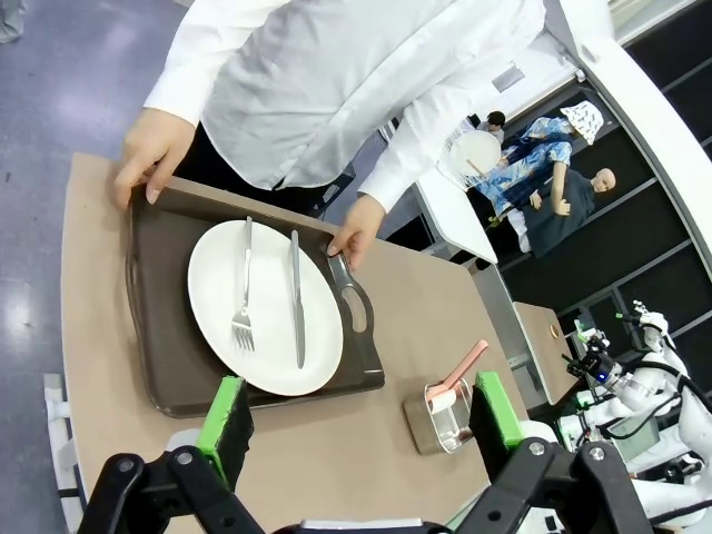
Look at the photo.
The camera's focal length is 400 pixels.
### Measure the straight-line distance from the tray at pixel x=160, y=345 to the plate at pixel x=266, y=334. Use centimetres.
about 14.7 centimeters

### In this picture, how far from the camera is the plate at pixel x=266, y=334? Use centimetres.
about 50.9 centimeters

### what depth is pixel x=671, y=88 at
Use centimetres.
about 306.7 centimeters

### Tell me the distance from the camera to pixel x=397, y=444. Use centimetres.
about 61.4 centimeters

### How far from the camera would you say the tray at pixel x=160, y=345 is? Use centimetres.
about 39.7 centimeters

